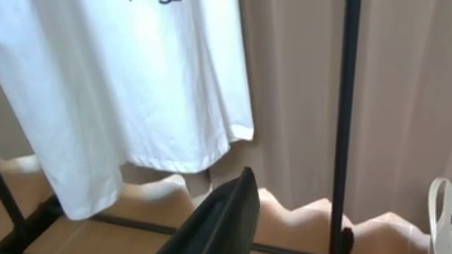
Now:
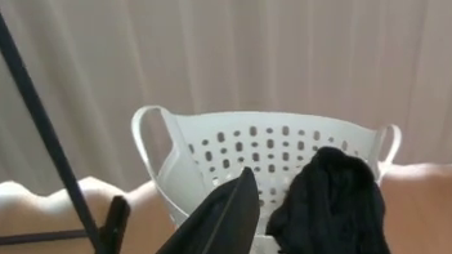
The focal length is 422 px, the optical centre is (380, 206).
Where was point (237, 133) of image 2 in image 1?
out of view
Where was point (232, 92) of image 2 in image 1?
out of view
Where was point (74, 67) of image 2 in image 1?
[362, 114]
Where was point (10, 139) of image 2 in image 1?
[285, 160]
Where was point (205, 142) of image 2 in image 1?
out of view
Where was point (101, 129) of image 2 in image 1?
[359, 168]
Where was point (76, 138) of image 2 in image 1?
[331, 168]
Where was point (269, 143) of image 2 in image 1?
out of view
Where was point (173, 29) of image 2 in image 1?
out of view
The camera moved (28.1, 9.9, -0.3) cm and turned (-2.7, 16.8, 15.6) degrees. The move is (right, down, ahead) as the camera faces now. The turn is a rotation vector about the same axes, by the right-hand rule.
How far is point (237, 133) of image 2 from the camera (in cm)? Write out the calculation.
Same point in image 1: out of view, so can't triangulate
Depth by eye ≈ 90.9 cm
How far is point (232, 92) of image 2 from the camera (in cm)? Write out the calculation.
Same point in image 1: out of view, so can't triangulate
Depth by eye ≈ 103.5 cm
